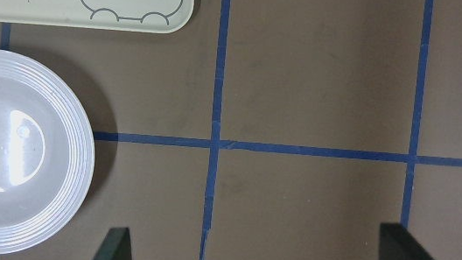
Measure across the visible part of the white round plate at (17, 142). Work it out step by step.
Actual span ≈ 21.4 cm
Edge pixels: (17, 54), (17, 250)
Span in pixels = 250 - 54 = 196 px
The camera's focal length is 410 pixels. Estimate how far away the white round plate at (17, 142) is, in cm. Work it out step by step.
Depth = focal length · actual span / span in pixels = 410 · 21.4 / 196 = 44.8 cm
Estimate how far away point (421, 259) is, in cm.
11.9
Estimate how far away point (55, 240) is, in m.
0.476
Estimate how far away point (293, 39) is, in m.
0.474
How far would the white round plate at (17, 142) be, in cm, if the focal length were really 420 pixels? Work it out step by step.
Depth = focal length · actual span / span in pixels = 420 · 21.4 / 196 = 45.9 cm
